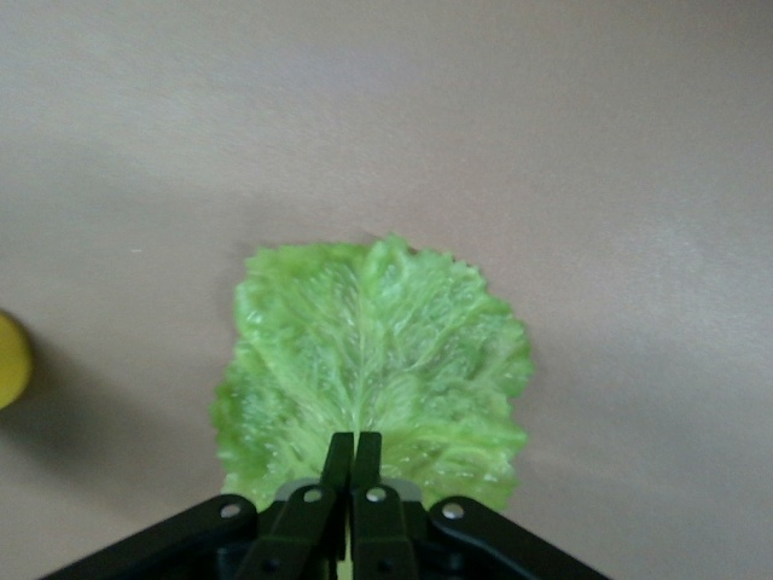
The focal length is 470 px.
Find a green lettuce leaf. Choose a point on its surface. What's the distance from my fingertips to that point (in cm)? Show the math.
Where the fingertips would meet: pixel (358, 462), depth ≈ 16.4 cm
Green lettuce leaf: pixel (384, 337), depth ≈ 16.3 cm
Ahead = object depth − fingertip depth = 16.3 − 16.4 = -0.1 cm
Right of the fingertips ≈ 0.9 cm
Down from the fingertips ≈ -4.4 cm
Straight-line distance = √(ahead² + right² + down²) = √((-0.1)² + 0.9² + (-4.4)²) = 4.5 cm
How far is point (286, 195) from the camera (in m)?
0.180
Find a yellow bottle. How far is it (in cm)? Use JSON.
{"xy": [15, 344], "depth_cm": 18.8}
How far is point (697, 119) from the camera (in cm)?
17.1
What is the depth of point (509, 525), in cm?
10.5
